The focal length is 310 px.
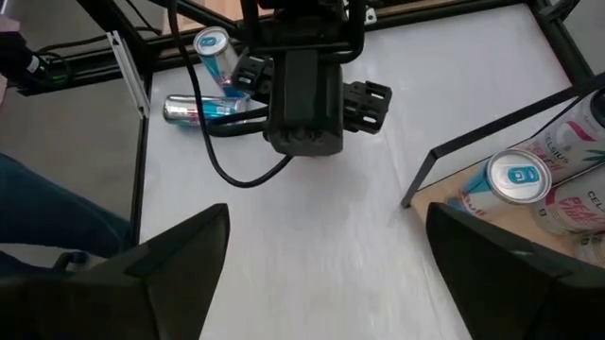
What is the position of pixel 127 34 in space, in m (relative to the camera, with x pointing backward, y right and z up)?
(-0.527, -0.300, 0.235)

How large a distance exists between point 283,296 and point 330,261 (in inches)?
3.21

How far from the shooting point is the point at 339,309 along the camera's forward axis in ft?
1.345

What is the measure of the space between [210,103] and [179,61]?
16.9 cm

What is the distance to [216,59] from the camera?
43.7 centimetres

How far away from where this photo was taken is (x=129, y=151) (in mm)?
1481

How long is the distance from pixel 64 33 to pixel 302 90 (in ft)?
6.735

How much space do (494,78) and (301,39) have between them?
43.6cm

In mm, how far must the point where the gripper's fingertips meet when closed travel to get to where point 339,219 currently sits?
353

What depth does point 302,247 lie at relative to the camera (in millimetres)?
447

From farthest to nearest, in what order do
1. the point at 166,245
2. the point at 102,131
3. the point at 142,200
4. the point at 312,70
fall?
the point at 102,131
the point at 142,200
the point at 312,70
the point at 166,245

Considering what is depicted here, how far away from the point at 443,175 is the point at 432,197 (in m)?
0.073

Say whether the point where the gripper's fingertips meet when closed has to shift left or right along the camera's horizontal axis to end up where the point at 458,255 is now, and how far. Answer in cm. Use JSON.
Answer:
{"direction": "right", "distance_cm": 3.6}

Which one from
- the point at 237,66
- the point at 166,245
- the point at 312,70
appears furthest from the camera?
the point at 237,66

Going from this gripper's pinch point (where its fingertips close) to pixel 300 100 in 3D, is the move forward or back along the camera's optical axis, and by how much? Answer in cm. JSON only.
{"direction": "forward", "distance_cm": 10.1}

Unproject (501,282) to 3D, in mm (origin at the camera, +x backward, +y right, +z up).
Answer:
(-73, 49, -27)

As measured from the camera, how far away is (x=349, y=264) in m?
0.429

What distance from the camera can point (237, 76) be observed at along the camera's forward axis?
1.148ft

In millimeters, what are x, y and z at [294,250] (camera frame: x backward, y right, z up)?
(-447, -8, -118)

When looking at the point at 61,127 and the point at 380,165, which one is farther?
the point at 61,127

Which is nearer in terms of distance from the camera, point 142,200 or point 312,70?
point 312,70

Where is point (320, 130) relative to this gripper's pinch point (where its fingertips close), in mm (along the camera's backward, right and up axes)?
(-106, 4, 46)

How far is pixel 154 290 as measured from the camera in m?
0.061

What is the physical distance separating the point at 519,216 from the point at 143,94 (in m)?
0.629

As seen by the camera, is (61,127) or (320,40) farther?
(61,127)

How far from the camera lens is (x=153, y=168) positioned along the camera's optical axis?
0.530 metres

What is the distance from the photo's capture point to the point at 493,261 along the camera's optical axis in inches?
2.96
